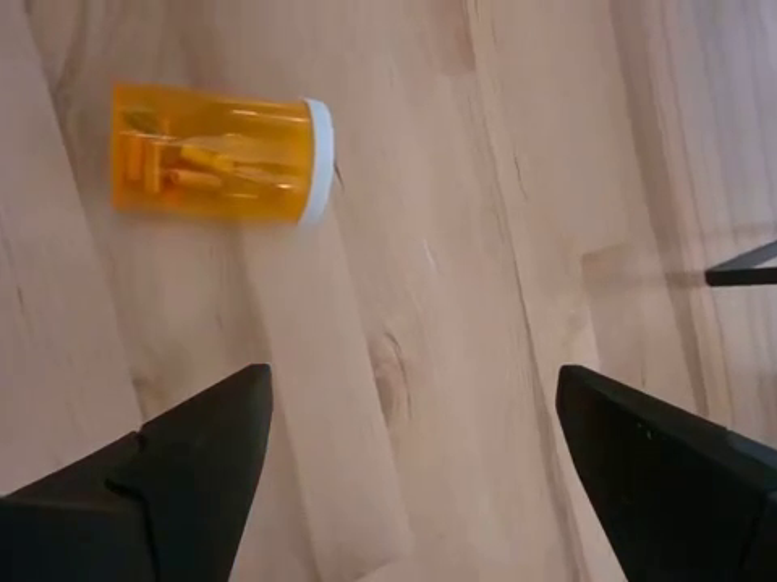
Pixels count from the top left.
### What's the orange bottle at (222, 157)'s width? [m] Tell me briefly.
0.041m or so.

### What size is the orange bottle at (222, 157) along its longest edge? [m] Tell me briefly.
close to 0.071m

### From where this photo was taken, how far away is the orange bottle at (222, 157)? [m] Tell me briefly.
It's about 0.173m away.

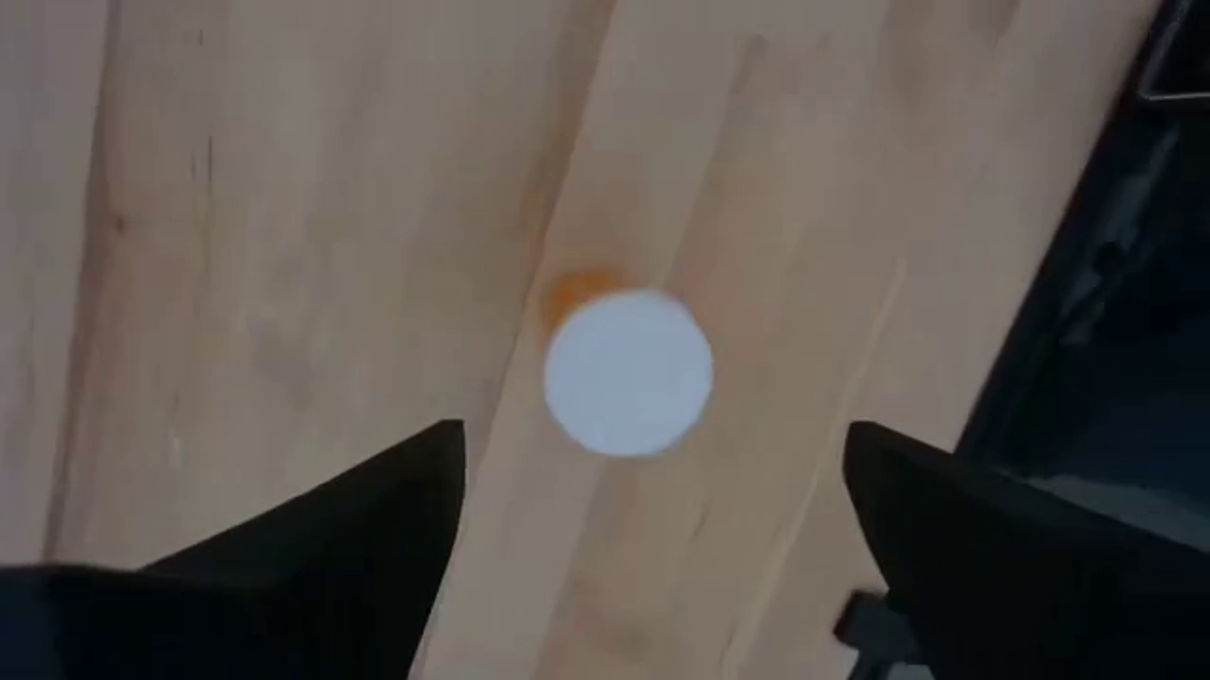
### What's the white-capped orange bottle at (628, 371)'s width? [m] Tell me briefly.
0.045m or so.

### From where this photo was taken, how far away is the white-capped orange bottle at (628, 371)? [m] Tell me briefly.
It's about 0.165m away.

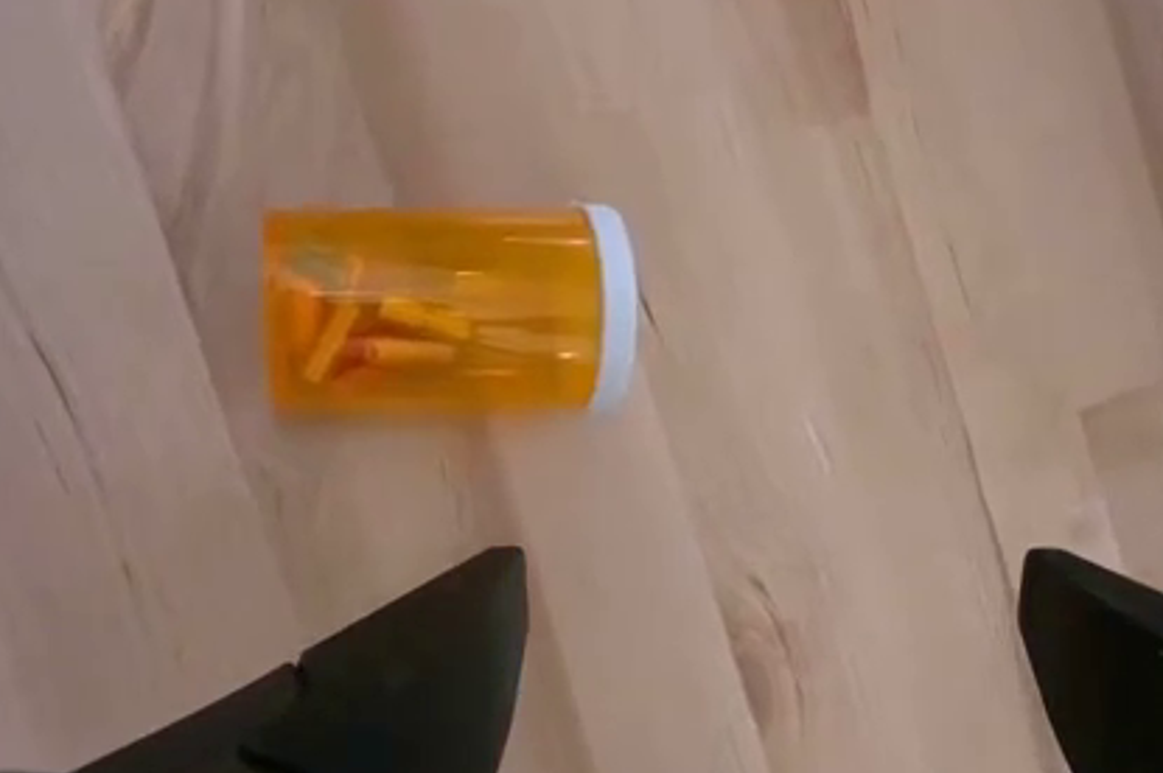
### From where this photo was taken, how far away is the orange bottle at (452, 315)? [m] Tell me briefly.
It's about 0.177m away.

